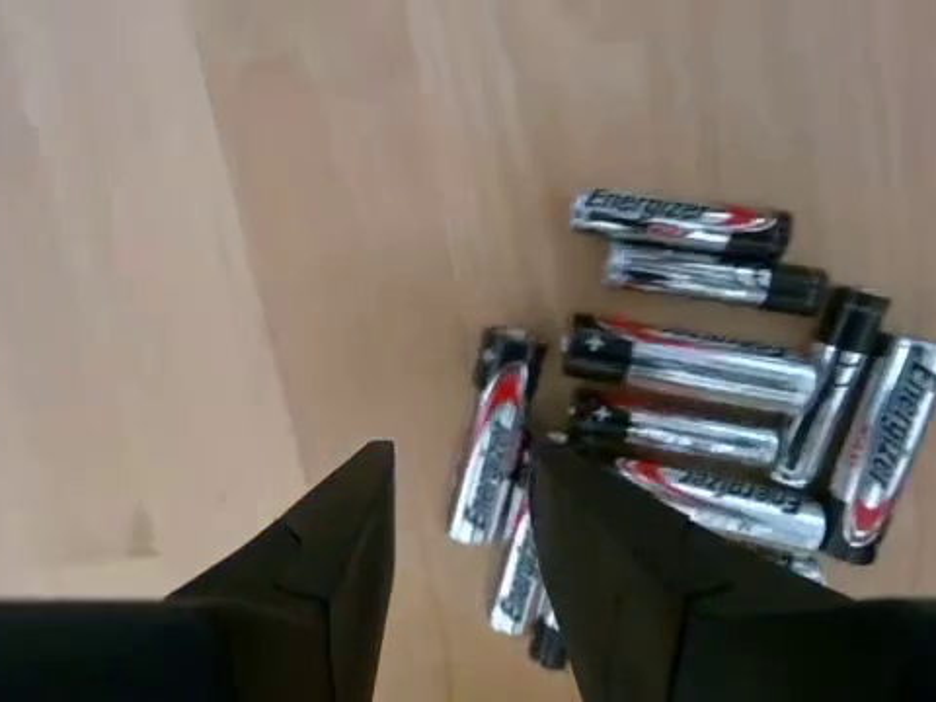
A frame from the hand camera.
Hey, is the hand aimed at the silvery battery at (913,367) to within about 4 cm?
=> nope
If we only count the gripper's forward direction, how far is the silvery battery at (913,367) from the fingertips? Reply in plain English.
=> Projected onto the approach axis, the distance from the fingertips to the silvery battery at (913,367) comes to 1.7 cm.
